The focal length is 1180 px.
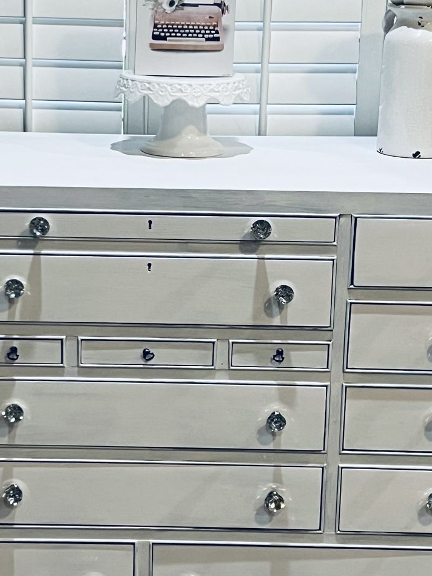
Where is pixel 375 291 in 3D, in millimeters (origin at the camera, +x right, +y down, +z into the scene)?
(266, 6, 1987)

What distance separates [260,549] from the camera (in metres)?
2.08

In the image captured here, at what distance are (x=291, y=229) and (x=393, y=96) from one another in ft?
1.35

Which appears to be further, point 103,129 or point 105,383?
point 103,129

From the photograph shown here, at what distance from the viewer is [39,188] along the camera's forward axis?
1907mm

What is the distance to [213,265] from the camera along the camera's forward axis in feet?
6.43

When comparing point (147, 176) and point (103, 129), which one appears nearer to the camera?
point (147, 176)

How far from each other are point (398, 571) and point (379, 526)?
0.09 metres

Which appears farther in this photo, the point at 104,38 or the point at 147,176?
the point at 104,38

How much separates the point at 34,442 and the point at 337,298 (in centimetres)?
57

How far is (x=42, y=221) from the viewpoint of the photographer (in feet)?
6.29

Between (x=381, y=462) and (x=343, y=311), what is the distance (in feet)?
0.91

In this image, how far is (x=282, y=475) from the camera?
6.75 feet

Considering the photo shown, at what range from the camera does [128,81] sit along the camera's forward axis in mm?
2158

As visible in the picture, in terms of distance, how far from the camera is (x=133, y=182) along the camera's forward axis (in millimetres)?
1945

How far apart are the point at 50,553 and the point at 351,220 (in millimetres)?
778

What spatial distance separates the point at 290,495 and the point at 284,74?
864 millimetres

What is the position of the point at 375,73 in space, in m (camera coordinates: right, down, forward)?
(0.33, -0.44, 2.42)

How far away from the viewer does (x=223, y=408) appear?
2.02 m

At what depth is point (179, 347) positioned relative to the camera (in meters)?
2.00

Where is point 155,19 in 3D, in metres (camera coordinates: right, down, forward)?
(-0.11, -0.49, 2.14)
